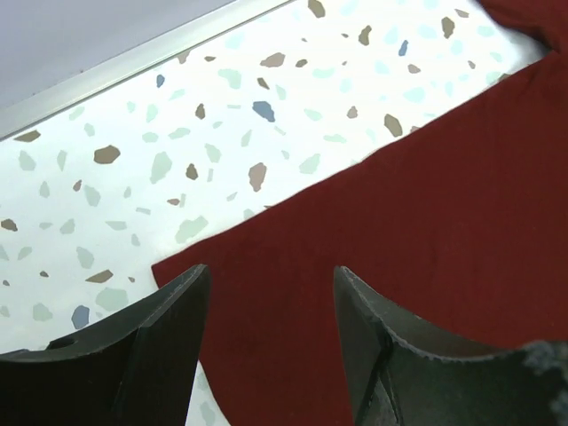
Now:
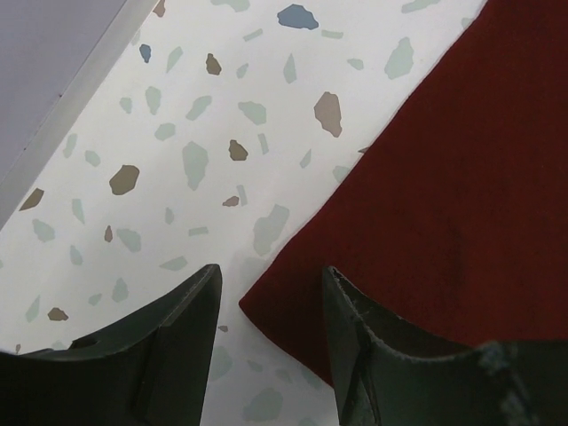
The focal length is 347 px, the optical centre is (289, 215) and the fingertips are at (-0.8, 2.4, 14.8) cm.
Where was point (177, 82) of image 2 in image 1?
[172, 110]
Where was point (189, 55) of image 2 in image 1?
[188, 97]
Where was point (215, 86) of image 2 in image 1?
[195, 125]
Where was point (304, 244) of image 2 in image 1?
[208, 247]
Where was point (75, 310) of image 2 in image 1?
[26, 227]
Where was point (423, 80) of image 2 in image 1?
[319, 182]
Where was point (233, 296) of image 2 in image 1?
[147, 261]
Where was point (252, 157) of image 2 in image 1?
[199, 180]
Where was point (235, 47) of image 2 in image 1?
[219, 108]
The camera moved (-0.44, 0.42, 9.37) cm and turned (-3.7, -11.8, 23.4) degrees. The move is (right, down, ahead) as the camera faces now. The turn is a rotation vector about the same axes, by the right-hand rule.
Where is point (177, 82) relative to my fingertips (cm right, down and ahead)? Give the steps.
Same point in image 1: (172, 110)
Lens distortion: small
With the camera's turn undone = (172, 110) rotated by (3.7, 11.8, -23.4) degrees = (210, 132)
Disparity in y = 132 - 82 = 50 px
Pixels from centre = 132 - 215 = -83 px
Depth = (focal length * move down - pixels from centre * move ahead) / disparity = (347 * 0.42 - (-83) * 9.37) / 50 = (145.74 - (-777.71)) / 50 = 923.45 / 50 = 18.5 cm
Right of the camera: about -6.1 cm
Down from the camera: about -7.2 cm
From the fingertips = (right, down, depth) - fingertips = (-6.1, -7.2, 18.5) - (-0.8, 2.4, 14.8) = (-5.3, -9.6, 3.7) cm
Would closing now pinch that exact spot? no
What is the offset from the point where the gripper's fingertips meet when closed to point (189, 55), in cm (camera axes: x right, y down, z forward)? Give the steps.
Same point in image 1: (188, 97)
Lens distortion: small
With the camera's turn undone = (188, 97) rotated by (3.7, 11.8, -23.4) degrees = (218, 113)
Disparity in y = 113 - 55 = 58 px
Pixels from centre = 113 - 215 = -102 px
Depth = (focal length * move down - pixels from centre * move ahead) / disparity = (347 * 0.42 - (-102) * 9.37) / 58 = (145.74 - (-955.74)) / 58 = 1101.48 / 58 = 19.0 cm
Right of the camera: about -5.6 cm
Down from the camera: about -8.9 cm
From the fingertips = (right, down, depth) - fingertips = (-5.6, -8.9, 19.0) - (-0.8, 2.4, 14.8) = (-4.8, -11.3, 4.2) cm
Would closing now pinch that exact spot? no
